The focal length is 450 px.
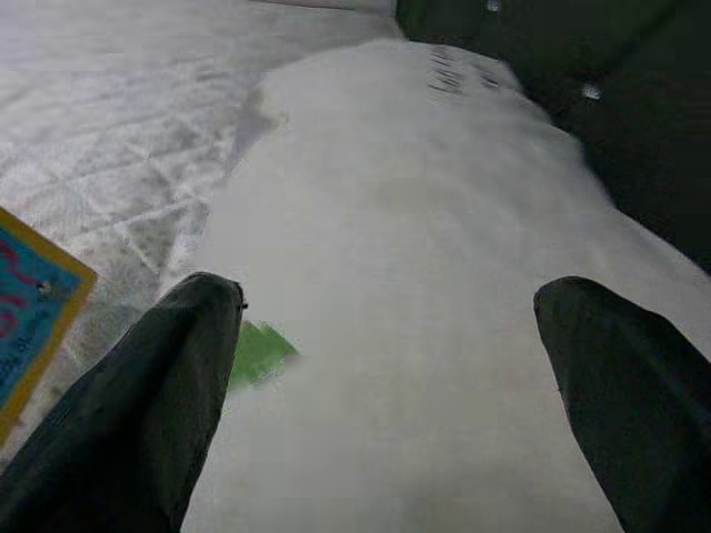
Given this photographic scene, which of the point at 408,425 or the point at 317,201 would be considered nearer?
the point at 408,425

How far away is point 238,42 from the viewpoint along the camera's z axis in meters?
0.92

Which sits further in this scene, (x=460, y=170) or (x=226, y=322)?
(x=460, y=170)

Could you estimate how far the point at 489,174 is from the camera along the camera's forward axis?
25.9 cm

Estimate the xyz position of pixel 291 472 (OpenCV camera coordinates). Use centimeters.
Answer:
(-2.4, 7.9, 16.9)

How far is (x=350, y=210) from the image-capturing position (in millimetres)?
245

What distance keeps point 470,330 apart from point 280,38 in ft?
3.13

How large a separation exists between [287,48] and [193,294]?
37.83 inches

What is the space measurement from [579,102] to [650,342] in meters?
0.41

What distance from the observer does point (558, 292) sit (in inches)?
3.79

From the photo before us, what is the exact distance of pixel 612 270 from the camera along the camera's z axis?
0.22m

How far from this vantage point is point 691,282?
225 millimetres

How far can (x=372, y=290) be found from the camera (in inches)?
8.17

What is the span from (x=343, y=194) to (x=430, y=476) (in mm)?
152

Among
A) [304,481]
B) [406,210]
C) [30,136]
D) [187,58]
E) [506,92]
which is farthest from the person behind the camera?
[187,58]

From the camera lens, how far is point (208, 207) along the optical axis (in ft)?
1.65

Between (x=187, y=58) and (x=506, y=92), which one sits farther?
(x=187, y=58)

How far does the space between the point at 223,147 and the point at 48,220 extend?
0.23 meters

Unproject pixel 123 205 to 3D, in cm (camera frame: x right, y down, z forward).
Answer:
(-24.7, -6.1, 48.2)

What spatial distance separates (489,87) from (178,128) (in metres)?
0.44

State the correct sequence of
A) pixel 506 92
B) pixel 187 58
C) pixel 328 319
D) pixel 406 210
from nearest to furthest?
pixel 328 319, pixel 406 210, pixel 506 92, pixel 187 58

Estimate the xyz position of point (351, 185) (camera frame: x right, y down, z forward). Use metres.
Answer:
(-0.002, -0.044, 0.259)

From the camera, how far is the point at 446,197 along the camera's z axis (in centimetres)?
24.4
